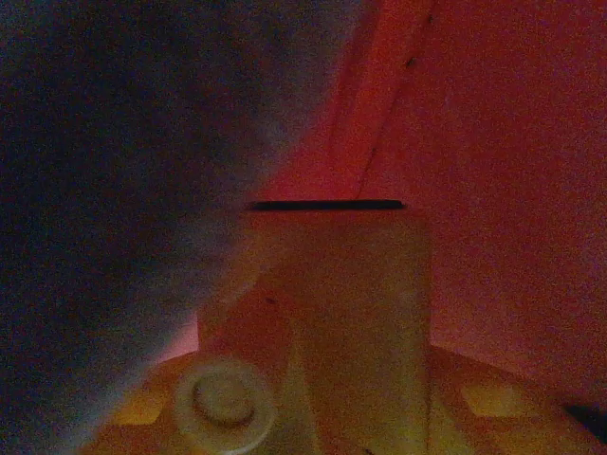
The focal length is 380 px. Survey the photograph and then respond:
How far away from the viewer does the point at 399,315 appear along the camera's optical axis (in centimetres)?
7.6

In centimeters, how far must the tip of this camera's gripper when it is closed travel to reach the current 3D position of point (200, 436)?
4.4

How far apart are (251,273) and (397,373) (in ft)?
0.119

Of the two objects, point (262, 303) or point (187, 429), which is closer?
point (187, 429)

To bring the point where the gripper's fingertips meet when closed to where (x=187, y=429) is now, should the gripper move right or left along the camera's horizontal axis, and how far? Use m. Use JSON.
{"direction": "left", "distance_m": 0.018}

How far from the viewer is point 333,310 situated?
0.080 meters

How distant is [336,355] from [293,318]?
0.012 m

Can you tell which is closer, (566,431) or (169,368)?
(566,431)

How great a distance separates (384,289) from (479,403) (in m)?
0.027

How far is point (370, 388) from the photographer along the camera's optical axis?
7.7 centimetres

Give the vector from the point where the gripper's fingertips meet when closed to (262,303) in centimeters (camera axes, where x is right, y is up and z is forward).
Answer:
(-1.1, 1.9, -1.2)

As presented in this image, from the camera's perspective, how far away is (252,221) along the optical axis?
0.247ft

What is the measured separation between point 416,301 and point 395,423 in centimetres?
2.6

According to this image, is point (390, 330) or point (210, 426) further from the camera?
point (390, 330)

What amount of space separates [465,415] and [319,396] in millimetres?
30

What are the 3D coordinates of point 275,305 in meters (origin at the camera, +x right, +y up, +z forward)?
(-0.006, -0.016, 0.080)

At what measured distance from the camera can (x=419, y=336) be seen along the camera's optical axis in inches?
2.99

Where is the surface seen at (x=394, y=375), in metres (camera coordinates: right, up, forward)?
(0.018, -0.029, 0.076)

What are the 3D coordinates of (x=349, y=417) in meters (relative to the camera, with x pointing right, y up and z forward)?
(0.010, -0.039, 0.078)

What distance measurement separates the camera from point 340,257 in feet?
0.250

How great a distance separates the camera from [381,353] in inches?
3.03

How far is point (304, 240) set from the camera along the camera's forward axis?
7.6cm

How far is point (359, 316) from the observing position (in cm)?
7.8
